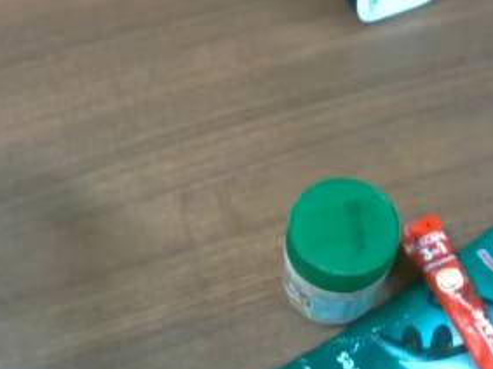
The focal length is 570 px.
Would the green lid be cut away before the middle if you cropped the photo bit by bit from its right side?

yes

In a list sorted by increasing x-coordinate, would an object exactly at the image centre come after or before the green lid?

before

